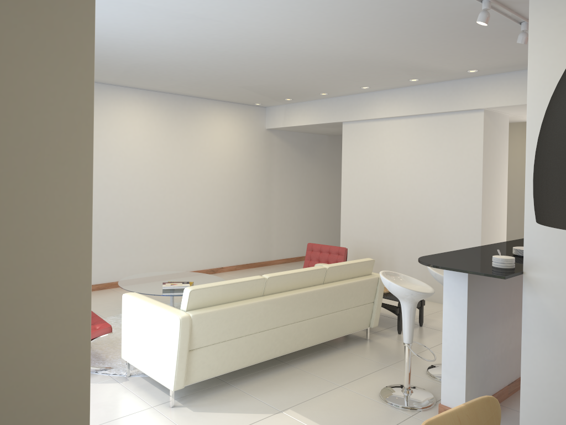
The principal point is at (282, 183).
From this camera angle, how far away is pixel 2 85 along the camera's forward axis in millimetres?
1438

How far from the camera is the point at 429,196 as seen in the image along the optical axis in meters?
7.23

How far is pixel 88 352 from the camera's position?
1.62 metres

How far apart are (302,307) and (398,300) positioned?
1.53 meters

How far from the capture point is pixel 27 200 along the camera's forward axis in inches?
58.7

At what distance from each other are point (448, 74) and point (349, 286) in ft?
10.8

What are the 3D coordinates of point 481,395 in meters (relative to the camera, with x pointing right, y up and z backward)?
(1.51, -1.61, -3.73)

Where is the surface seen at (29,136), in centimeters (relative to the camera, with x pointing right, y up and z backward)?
(-77, 14, -149)

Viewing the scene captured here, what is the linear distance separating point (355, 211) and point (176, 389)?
5093mm

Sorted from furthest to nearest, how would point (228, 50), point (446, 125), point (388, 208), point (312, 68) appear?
point (388, 208) > point (446, 125) > point (312, 68) > point (228, 50)

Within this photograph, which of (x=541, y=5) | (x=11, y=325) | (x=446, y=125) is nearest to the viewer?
(x=11, y=325)

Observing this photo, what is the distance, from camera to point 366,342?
17.5 ft

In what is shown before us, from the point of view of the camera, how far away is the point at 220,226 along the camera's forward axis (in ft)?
29.9

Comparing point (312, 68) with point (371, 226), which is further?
point (371, 226)

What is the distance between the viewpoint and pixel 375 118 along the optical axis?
7.86m

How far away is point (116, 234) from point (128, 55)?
3155mm

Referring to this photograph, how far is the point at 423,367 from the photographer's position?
466cm

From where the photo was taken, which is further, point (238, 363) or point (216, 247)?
point (216, 247)

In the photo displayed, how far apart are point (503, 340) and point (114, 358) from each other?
352 centimetres

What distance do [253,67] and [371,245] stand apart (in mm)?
3530

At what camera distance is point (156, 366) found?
387 cm

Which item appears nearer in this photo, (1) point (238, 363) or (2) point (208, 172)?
(1) point (238, 363)

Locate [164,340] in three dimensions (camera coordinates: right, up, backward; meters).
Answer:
(-0.92, -1.21, -3.78)
